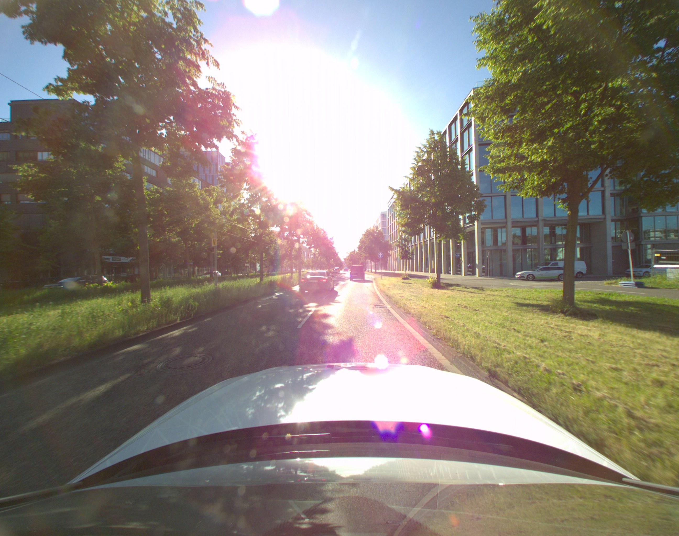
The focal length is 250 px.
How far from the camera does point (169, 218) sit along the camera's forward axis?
78.9 ft

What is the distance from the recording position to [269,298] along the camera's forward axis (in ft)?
40.9

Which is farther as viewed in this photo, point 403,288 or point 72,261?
point 72,261

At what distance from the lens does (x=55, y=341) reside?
4.40m

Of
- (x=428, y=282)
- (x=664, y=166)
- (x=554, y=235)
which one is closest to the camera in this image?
(x=664, y=166)

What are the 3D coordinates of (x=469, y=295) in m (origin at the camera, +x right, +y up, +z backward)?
(5.93, -1.36, -12.08)

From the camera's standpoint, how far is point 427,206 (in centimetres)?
1588

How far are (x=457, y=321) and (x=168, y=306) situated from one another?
24.6 feet

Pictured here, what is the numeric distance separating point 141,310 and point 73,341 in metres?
1.82

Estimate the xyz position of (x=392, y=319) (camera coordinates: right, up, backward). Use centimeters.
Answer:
(142, -154, -741)

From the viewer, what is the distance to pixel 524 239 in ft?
118

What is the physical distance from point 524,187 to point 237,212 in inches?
549

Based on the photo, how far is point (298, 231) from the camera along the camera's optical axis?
27.0 m

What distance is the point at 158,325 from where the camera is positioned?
6047 millimetres

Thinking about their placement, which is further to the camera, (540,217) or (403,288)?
(540,217)

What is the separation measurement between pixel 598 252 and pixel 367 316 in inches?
1626

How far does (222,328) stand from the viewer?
6.34 metres

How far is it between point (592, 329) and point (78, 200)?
26.8 meters

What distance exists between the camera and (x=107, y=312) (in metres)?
6.09

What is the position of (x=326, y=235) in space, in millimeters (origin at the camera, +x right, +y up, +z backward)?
(-3402, 5642, -47154)

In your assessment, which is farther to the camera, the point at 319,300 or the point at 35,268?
the point at 35,268

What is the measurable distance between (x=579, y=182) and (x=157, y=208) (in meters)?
30.0

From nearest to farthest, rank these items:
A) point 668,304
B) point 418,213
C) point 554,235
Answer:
1. point 668,304
2. point 418,213
3. point 554,235
